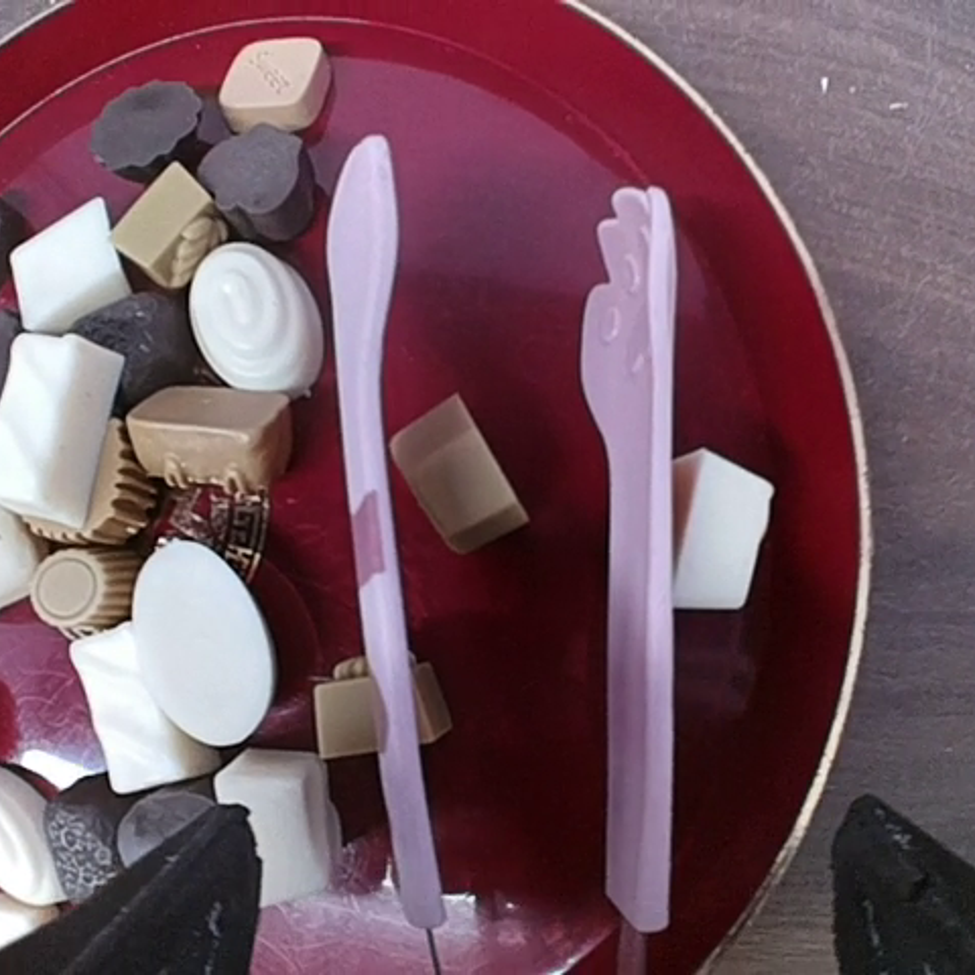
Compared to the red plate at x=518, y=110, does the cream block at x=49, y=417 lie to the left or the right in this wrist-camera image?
Left
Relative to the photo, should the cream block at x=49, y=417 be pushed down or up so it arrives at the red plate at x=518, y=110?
Up
